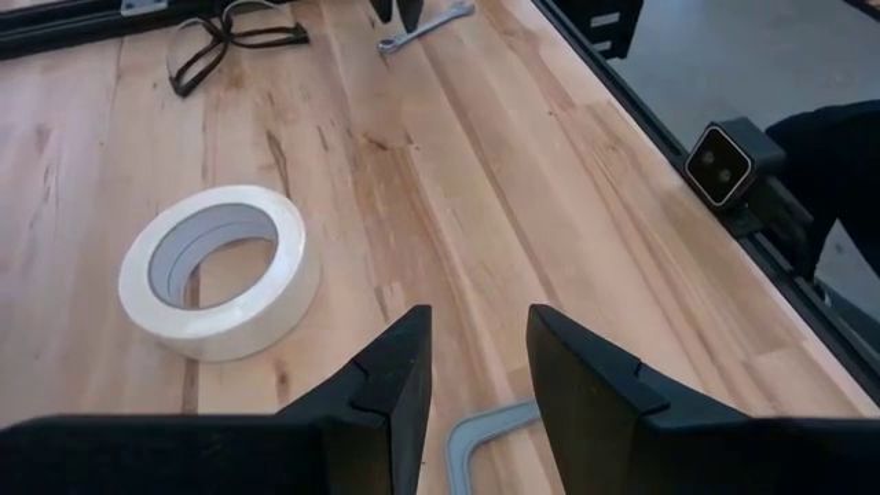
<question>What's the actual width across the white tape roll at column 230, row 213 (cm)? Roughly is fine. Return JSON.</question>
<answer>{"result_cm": 11}</answer>
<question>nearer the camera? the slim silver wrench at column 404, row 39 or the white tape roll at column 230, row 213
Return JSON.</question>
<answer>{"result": "white tape roll"}</answer>
